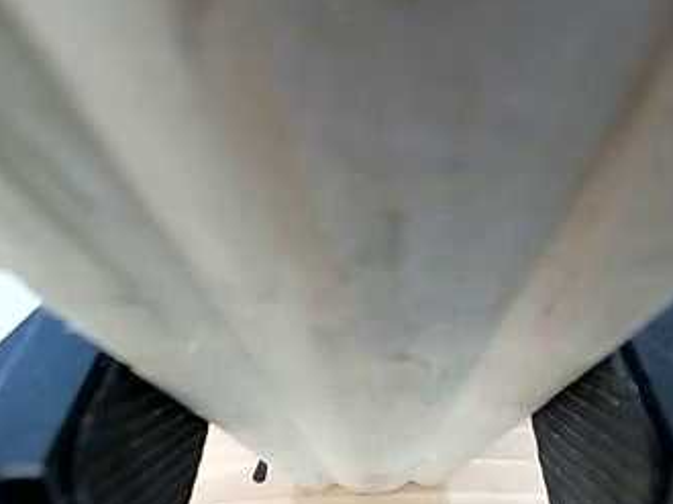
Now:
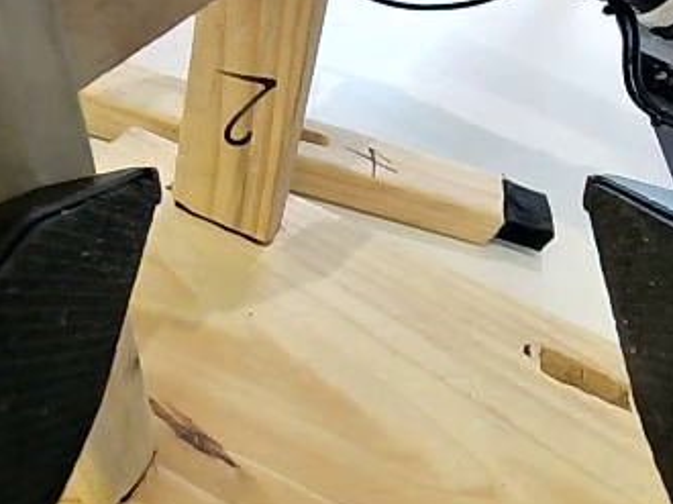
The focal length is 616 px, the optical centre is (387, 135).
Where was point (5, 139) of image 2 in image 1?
moved
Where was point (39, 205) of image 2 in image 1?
on the gripper
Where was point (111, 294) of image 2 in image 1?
on the gripper
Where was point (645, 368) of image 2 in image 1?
on the gripper
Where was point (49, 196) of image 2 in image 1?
on the gripper
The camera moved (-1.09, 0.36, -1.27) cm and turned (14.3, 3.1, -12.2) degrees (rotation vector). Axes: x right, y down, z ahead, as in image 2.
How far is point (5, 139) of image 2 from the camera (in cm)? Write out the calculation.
Same point in image 1: it moved, so can't triangulate
Estimated depth ~ 7.5 cm
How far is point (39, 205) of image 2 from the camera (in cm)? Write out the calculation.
Same point in image 1: it moves with the camera, so can't triangulate
Estimated depth ~ 7.0 cm
